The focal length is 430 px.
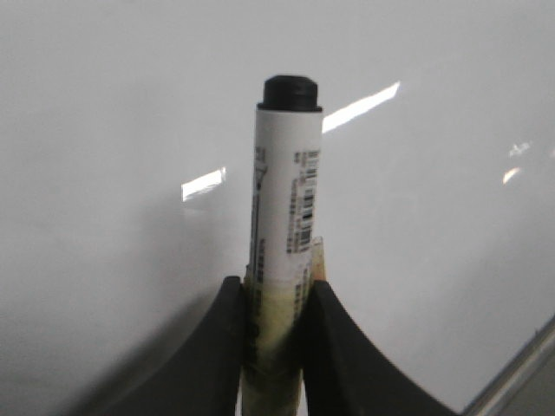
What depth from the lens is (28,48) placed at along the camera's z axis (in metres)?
0.120

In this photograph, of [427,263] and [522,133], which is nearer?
[427,263]

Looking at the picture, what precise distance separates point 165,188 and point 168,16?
0.056 metres

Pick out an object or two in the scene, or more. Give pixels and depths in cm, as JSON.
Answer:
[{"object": "whiteboard", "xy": [113, 113], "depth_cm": 13.4}]

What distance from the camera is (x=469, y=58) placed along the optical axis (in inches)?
8.84

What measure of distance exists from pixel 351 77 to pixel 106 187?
4.29 inches

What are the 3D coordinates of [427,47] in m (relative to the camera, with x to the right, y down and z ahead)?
(0.071, -0.069, 0.206)

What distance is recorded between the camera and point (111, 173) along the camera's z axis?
0.135 m

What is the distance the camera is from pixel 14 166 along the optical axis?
0.398ft

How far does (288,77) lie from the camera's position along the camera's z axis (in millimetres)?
101

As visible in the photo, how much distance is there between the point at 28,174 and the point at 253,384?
87mm

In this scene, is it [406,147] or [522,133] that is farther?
[522,133]

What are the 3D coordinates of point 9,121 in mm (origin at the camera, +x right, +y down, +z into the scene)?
(-74, -19, 120)

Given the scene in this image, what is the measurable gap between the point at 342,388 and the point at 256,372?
2.14 inches

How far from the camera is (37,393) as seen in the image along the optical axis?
0.130 m

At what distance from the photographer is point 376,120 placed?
19.3cm

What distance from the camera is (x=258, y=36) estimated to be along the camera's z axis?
15.8 centimetres

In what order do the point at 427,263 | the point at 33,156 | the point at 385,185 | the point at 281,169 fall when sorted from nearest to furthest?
the point at 281,169 < the point at 33,156 < the point at 385,185 < the point at 427,263
